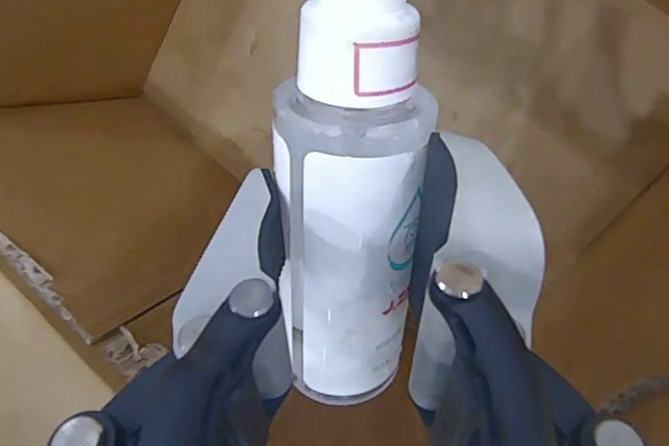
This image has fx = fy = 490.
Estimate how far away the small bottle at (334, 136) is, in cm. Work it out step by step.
Actual span ≈ 3.3 cm
Edge pixels: (273, 134), (427, 139)
Apparent span = √((427 - 273)² + (139 - 134)²) = 154 px
Distance = focal length · actual span / apparent span = 490 · 3.3 / 154 = 10.5 cm
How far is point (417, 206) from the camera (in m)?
0.110
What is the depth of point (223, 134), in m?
0.326
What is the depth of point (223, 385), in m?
0.073
